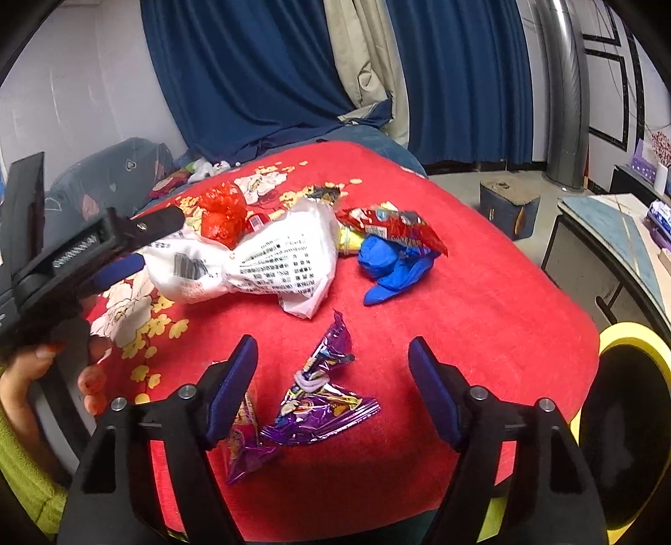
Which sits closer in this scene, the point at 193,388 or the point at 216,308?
the point at 193,388

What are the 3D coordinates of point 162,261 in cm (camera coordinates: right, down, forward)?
(-13.5, -1.1, 17.0)

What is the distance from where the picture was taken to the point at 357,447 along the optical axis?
11.4 cm

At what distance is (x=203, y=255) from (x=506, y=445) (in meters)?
0.24

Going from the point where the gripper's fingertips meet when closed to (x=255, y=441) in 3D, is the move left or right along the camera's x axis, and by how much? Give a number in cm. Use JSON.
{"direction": "left", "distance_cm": 4.3}

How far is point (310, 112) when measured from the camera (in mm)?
1433

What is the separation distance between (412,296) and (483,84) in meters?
2.00

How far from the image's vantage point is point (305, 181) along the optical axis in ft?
1.35

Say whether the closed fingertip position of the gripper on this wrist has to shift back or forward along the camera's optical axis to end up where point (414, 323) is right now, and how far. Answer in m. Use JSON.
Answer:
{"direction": "forward", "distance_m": 0.037}

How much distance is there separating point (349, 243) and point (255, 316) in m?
0.10

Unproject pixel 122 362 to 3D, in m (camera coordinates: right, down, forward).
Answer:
(-0.207, 0.085, 0.177)

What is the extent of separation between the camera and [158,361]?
175 mm

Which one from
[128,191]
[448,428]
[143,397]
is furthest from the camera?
[128,191]

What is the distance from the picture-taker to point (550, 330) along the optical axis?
134mm

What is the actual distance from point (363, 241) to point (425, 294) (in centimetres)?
6.9

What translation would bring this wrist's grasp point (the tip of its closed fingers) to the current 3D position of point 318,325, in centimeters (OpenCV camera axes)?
(-1.2, -0.1, 5.2)

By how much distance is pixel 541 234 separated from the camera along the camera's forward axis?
1042mm

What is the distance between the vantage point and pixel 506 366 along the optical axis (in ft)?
0.41

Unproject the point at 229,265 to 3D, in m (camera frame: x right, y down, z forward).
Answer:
(-0.076, -0.007, 0.177)

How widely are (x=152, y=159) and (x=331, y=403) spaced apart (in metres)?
1.92

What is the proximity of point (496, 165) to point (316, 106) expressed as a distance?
4.891 feet

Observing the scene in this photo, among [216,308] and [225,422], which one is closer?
[225,422]

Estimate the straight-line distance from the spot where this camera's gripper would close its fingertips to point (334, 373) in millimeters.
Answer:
31

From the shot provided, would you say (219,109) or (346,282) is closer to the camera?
(346,282)

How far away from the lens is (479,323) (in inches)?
6.08

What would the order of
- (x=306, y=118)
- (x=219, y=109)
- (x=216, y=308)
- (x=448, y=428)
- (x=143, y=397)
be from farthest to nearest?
(x=306, y=118) → (x=219, y=109) → (x=216, y=308) → (x=143, y=397) → (x=448, y=428)

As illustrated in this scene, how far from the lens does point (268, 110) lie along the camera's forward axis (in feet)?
4.43
